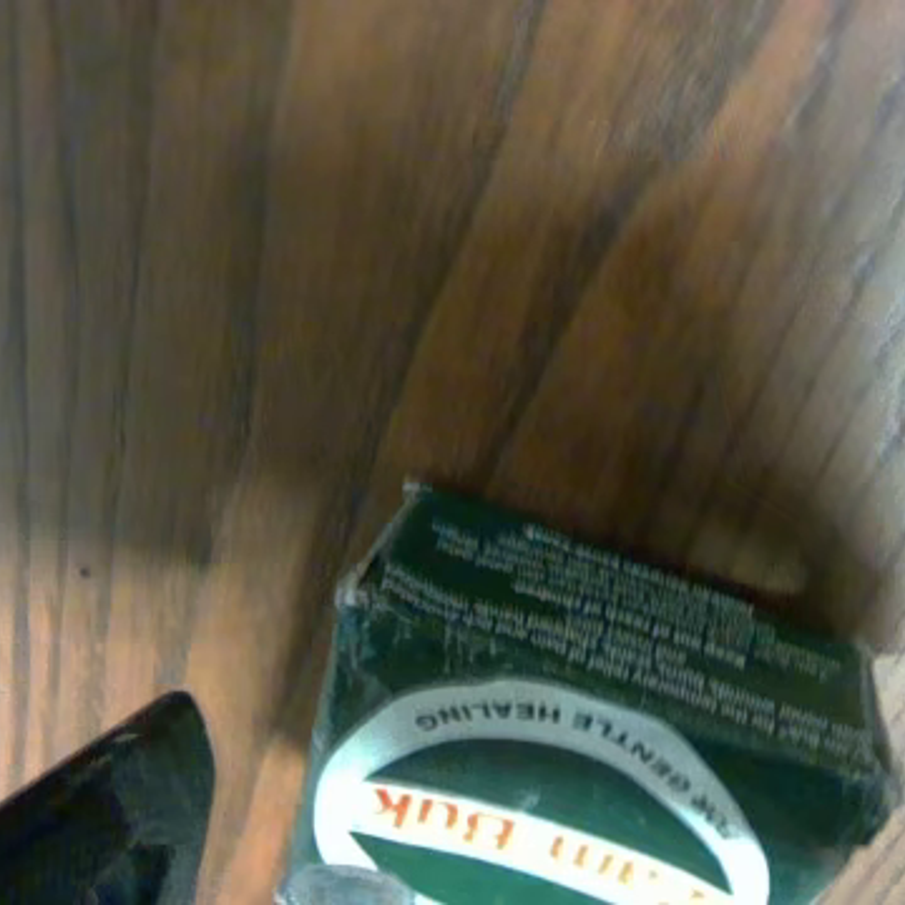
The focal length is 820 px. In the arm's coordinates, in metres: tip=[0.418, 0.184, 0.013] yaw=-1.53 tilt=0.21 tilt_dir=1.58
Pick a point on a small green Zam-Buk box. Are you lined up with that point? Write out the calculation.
Small green Zam-Buk box: at (599, 742)
Where the gripper would land: (543, 747)
Gap right in the image ≈ 0.007 m
Gap up in the image ≈ 0.007 m
Image right, in the arm's axes = (cos(yaw), sin(yaw)) = (cos(-1.53), sin(-1.53)) = (0.041, -0.999)
Image up, in the arm's axes = (-sin(yaw), cos(yaw)) = (0.999, 0.041)
Move = gap right · image right + gap up · image up = 0.007 · (0.041, -0.999) + 0.007 · (0.999, 0.041) = (0.007, -0.007) m
Goal = tip + move = (0.418, 0.184) + (0.007, -0.007) = (0.425, 0.177) m
Length of the move = √(0.007² + (-0.007)²) = 0.010 m
Lined up (within 0.02 m)? 0.010 < 0.02, so yes
